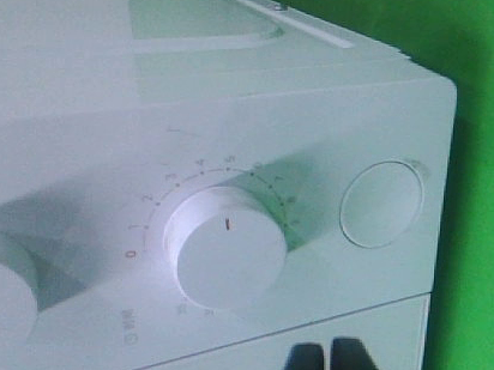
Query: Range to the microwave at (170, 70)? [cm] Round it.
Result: It's roughly 21 cm from the lens.
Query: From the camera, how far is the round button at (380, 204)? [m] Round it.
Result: Somewhere near 0.21 m.
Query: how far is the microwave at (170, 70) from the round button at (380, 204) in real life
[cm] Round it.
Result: approx 9 cm
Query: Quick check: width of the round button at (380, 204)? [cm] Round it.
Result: About 3 cm.
